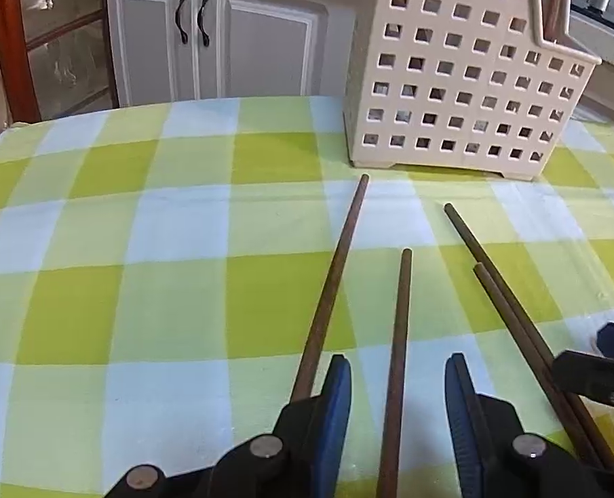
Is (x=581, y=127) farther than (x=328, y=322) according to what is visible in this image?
Yes

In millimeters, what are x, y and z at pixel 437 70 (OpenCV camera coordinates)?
(69, -101, 212)

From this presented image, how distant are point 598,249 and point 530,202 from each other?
58 mm

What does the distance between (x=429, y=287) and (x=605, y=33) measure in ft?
1.476

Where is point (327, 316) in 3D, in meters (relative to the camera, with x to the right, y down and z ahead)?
(0.009, 0.030, 0.190)

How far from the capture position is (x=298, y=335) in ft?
0.600

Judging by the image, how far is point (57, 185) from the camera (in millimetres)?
249

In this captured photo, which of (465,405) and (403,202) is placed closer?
(465,405)

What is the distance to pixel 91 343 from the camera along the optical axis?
0.572 ft

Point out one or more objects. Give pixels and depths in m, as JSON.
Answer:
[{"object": "green-and-white checked cloth", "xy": [130, 240], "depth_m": 0.218}, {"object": "cream perforated utensil holder", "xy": [456, 57], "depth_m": 0.204}]

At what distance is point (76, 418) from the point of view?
0.150 metres

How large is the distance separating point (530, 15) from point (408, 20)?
0.068 m

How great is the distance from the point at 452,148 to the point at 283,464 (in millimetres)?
230

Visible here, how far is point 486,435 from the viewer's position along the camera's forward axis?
0.255 feet

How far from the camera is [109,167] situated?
0.859ft

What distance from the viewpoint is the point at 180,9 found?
2.517 feet

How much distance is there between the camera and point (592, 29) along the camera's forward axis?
0.378 meters

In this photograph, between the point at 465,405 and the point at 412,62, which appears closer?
the point at 465,405
